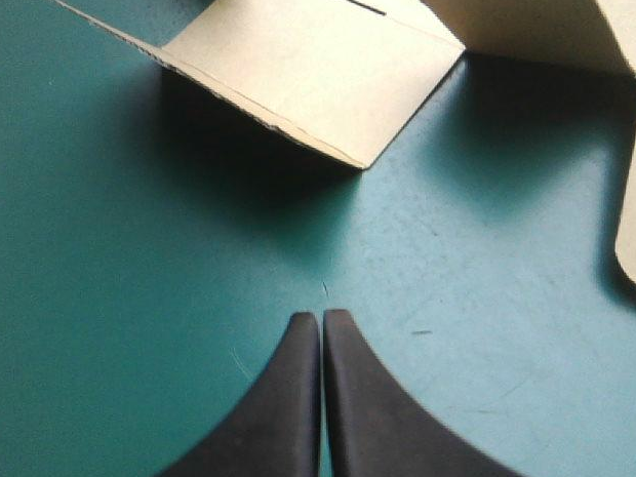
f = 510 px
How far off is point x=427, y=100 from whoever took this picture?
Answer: 12 inches
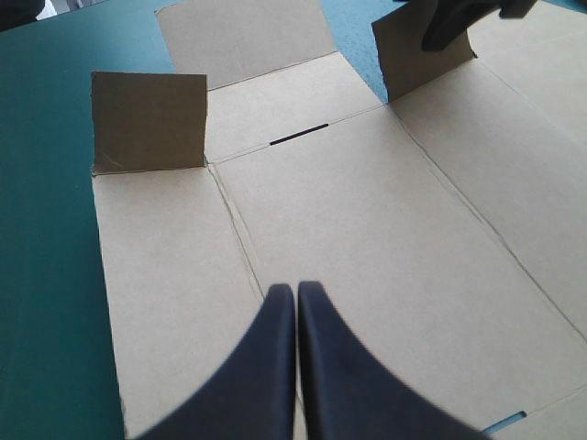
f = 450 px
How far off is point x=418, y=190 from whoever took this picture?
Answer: 15 inches
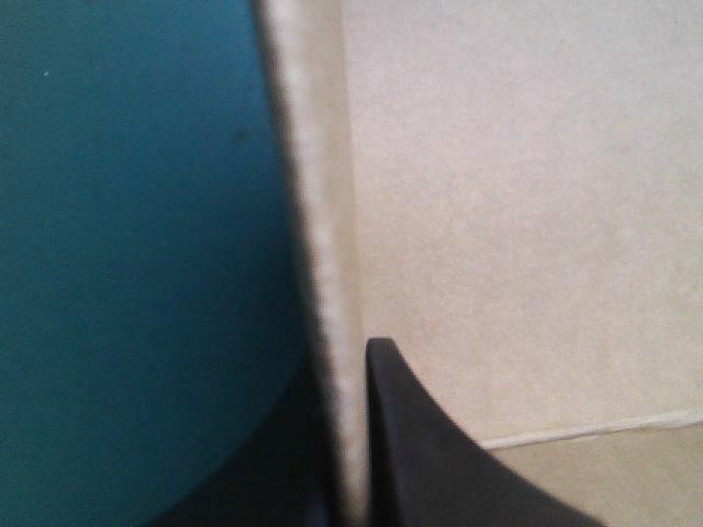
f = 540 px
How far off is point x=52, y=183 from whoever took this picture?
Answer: 9 inches
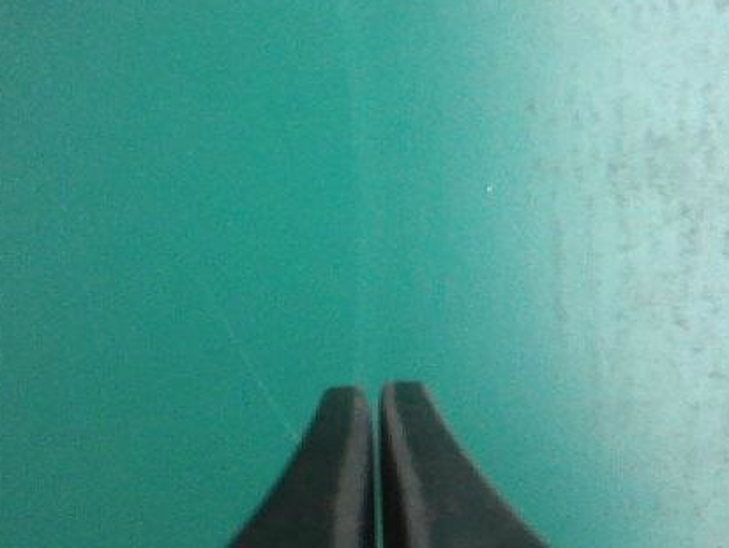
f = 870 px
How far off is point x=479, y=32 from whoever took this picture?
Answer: 12 inches
